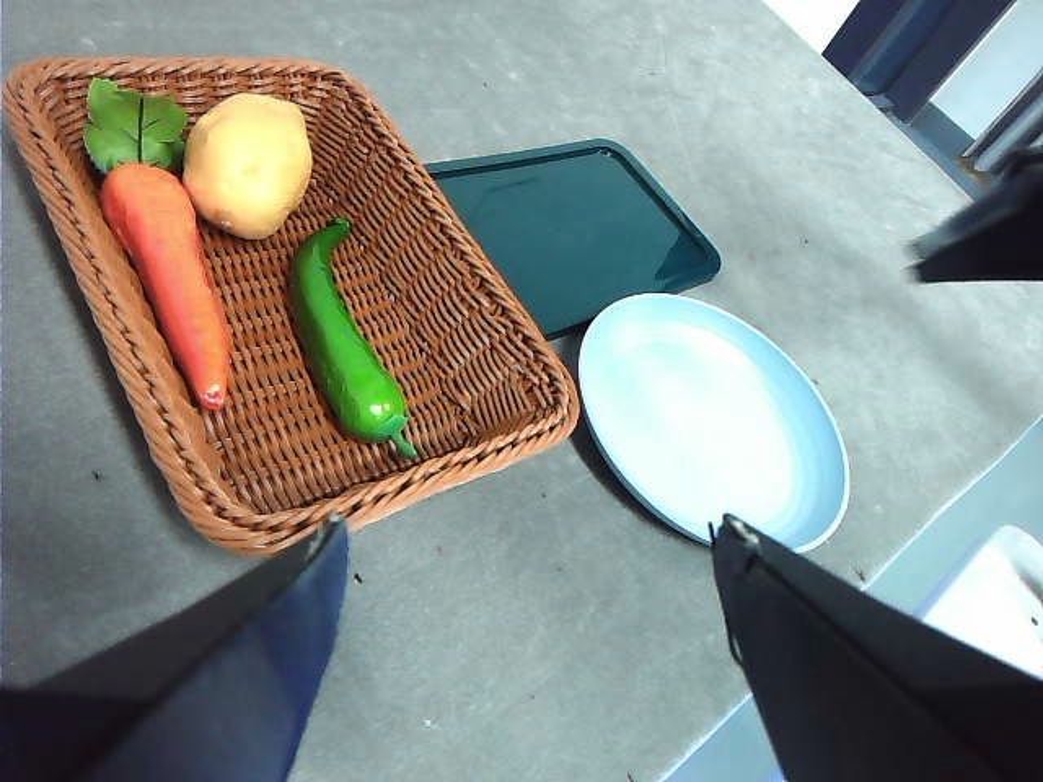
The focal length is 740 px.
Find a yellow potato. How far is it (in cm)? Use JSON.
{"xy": [250, 163], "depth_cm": 38.3}
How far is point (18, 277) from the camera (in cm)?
36.8
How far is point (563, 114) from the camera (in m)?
0.657
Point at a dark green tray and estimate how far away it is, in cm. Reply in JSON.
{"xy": [571, 228], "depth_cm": 56.2}
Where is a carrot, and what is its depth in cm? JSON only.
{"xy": [165, 277], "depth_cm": 35.2}
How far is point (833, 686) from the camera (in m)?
0.092
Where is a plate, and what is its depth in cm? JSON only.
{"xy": [717, 416], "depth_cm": 50.8}
